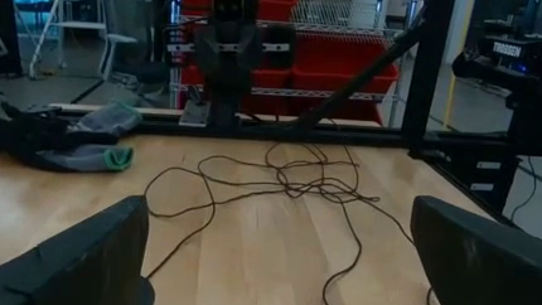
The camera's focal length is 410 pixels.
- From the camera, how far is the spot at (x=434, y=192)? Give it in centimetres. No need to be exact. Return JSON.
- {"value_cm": 62}
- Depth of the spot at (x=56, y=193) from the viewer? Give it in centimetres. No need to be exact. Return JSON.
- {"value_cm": 50}
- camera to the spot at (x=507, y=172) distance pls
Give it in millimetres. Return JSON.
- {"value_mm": 823}
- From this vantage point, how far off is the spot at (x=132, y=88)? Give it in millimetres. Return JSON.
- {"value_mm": 3086}
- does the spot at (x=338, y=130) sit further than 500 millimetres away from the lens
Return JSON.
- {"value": true}
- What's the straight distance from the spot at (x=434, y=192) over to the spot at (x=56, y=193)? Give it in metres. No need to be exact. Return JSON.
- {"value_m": 0.53}
